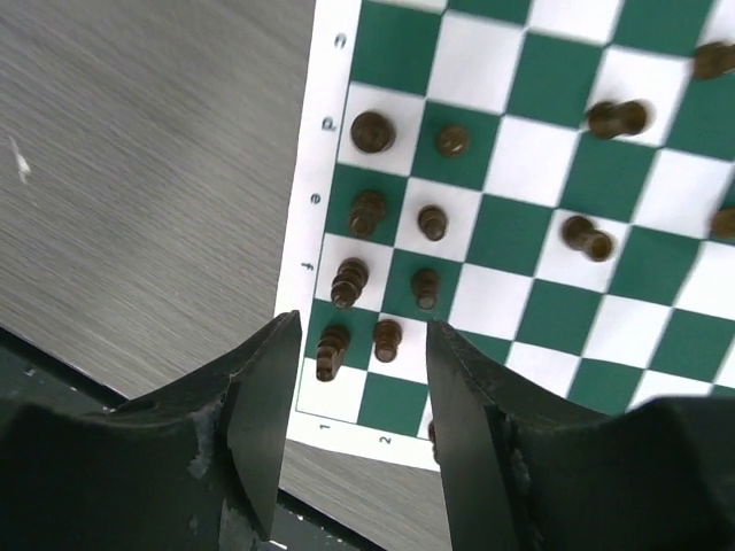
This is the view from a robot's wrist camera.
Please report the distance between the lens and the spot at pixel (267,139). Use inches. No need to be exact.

9 in

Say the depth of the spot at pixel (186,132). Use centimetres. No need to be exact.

23 cm

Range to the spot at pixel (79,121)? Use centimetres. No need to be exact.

23 cm

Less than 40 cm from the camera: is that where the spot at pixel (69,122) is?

Yep

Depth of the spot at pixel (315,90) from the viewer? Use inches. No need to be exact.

8 in

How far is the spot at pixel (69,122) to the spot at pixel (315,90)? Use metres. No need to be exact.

0.13 m

